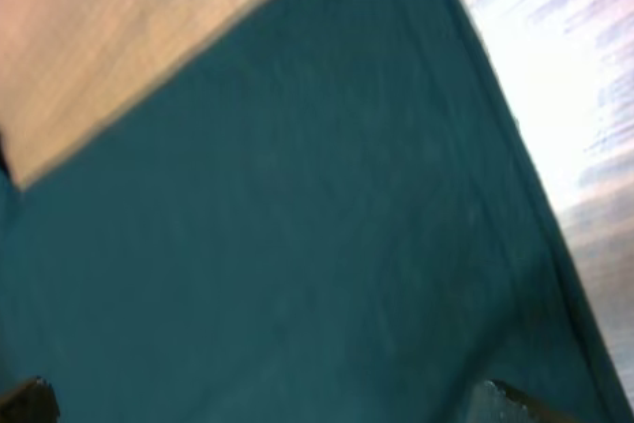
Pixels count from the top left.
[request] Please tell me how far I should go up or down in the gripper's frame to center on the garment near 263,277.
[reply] down by 5.9 centimeters
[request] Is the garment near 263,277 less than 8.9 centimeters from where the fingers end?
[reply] no
